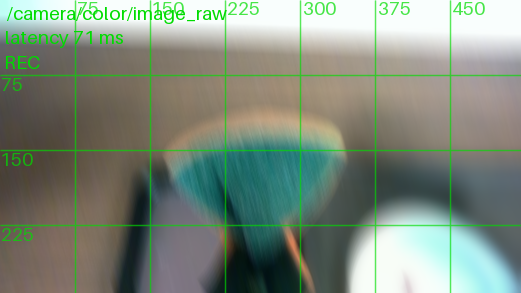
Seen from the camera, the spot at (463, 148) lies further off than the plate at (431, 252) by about 7.6 cm.
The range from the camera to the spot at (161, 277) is 29.4 cm.
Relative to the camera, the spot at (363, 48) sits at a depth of 48.2 cm.
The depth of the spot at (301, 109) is 41.1 cm.
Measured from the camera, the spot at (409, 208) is 34.3 cm away.
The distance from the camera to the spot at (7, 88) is 41.0 cm.
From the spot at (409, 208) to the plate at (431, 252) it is 5.7 cm.
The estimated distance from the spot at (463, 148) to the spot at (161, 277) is 44.7 cm.
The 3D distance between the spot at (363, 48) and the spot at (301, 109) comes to 18.8 cm.
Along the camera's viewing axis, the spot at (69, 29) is 47.1 cm out.
